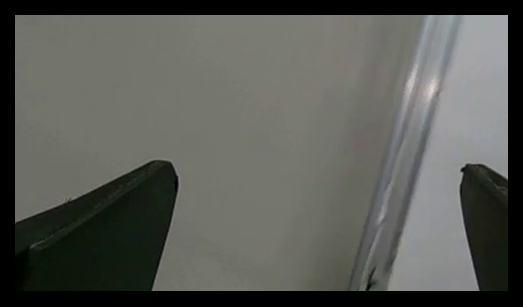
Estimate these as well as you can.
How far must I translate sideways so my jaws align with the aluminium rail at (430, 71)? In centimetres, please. 9.4 centimetres right or so.
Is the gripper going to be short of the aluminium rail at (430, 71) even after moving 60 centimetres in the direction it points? No
